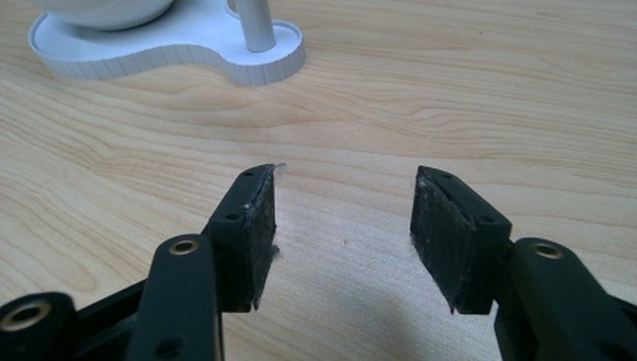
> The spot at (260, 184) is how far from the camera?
Approximately 0.091 metres.
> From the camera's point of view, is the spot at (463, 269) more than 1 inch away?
Yes.
